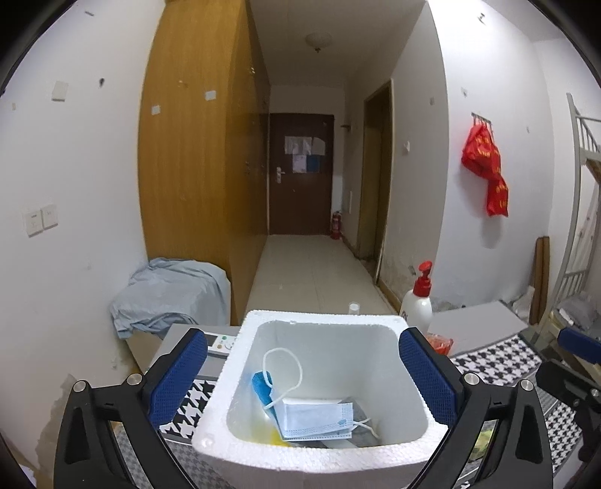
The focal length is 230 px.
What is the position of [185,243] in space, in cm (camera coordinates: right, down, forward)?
(-71.3, -11.2, 128.2)

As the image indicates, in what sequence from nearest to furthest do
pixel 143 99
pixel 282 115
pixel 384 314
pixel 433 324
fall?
pixel 433 324 < pixel 143 99 < pixel 384 314 < pixel 282 115

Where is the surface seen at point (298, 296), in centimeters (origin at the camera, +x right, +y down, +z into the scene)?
(-3.2, 31.6, 207.3)

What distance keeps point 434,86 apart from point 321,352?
5.540 ft

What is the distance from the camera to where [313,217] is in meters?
3.845

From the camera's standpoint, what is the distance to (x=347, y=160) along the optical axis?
10.555 ft

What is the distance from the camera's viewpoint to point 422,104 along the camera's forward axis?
119.8 centimetres

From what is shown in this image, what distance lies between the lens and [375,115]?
2.219 m

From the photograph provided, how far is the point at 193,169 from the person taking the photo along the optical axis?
44.22 inches

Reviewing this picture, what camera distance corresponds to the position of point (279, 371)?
271 mm

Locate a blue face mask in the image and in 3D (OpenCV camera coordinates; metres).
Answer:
(319, 418), at (0.019, 0.167, 0.208)

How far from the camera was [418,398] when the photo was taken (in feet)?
0.475

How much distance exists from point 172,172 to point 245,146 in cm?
70.2

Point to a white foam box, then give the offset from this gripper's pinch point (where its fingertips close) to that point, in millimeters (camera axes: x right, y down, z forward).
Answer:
(232, 380), offset (-56, 61, 32)

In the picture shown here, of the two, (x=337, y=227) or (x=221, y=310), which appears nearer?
(x=221, y=310)

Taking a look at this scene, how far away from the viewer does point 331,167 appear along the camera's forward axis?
355.2cm

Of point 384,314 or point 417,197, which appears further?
point 384,314

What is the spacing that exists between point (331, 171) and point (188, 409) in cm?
377.6

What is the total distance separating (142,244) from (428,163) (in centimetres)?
195.6
